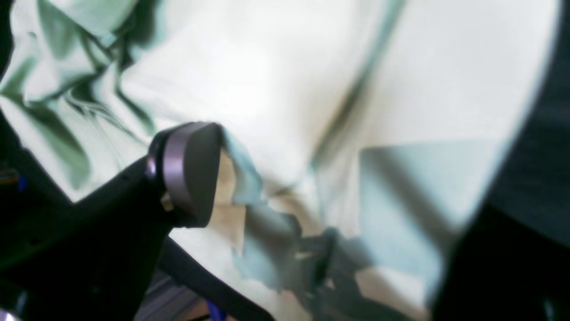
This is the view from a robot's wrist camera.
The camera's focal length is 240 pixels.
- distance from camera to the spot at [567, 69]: 67 mm
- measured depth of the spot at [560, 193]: 74 mm
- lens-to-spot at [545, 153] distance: 74 mm
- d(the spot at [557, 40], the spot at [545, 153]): 32 mm
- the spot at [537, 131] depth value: 71 mm
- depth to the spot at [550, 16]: 66 mm
